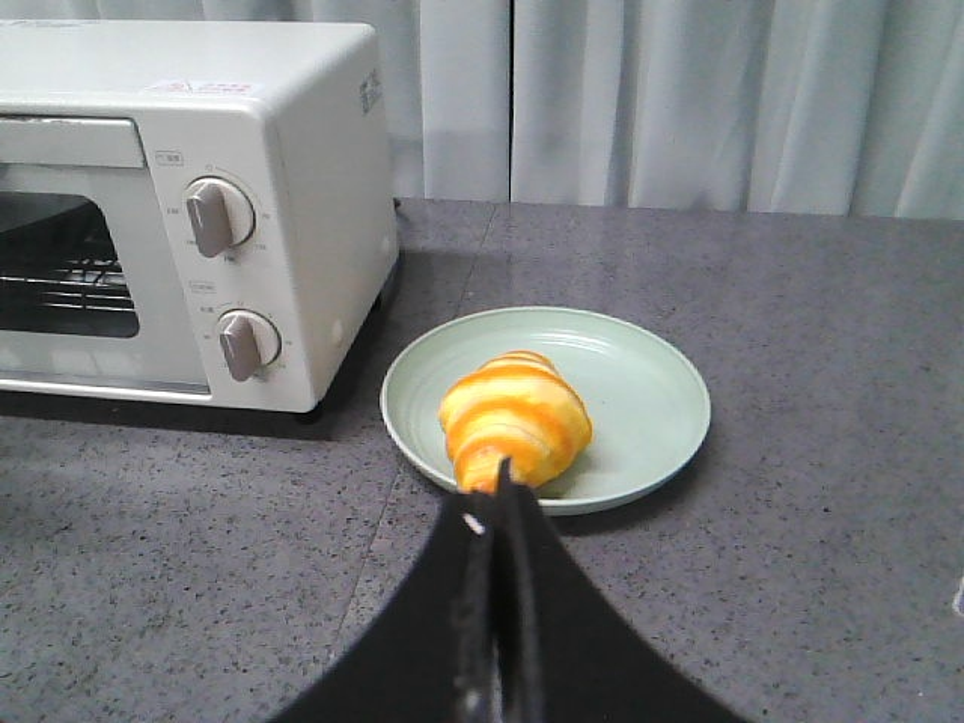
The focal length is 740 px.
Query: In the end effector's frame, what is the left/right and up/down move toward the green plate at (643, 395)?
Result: The sideways and vertical offset from the gripper's axis to the green plate at (643, 395) is 10.1 cm to the right and 12.6 cm down.
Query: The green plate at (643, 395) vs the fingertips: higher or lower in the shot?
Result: In the shot, the green plate at (643, 395) appears higher than the fingertips.
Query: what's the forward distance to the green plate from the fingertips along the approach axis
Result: The along-axis distance from the fingertips to the green plate works out to 33.5 cm.
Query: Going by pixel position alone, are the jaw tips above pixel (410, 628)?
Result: Yes.
